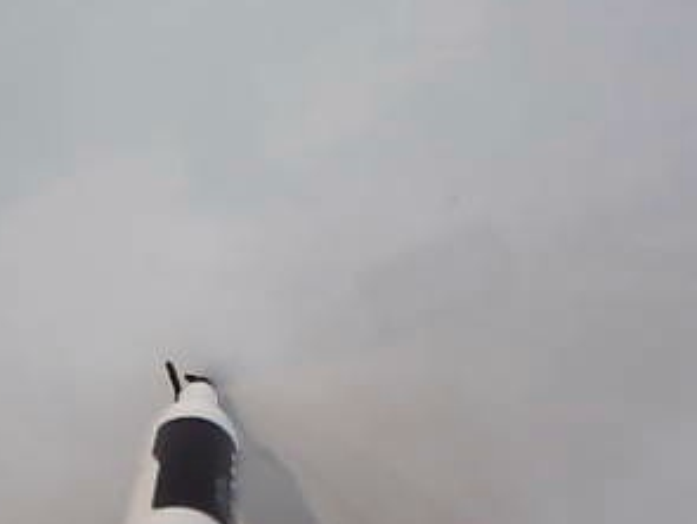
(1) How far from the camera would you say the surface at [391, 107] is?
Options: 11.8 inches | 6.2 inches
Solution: 6.2 inches
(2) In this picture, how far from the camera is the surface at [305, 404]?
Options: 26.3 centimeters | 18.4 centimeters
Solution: 18.4 centimeters
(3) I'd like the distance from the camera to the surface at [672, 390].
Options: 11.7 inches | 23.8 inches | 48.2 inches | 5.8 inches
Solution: 5.8 inches
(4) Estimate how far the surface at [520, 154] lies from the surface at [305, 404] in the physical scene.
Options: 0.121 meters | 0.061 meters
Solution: 0.061 meters
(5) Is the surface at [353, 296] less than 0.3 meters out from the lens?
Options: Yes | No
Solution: Yes
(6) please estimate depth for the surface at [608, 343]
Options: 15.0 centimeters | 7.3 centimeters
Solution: 15.0 centimeters
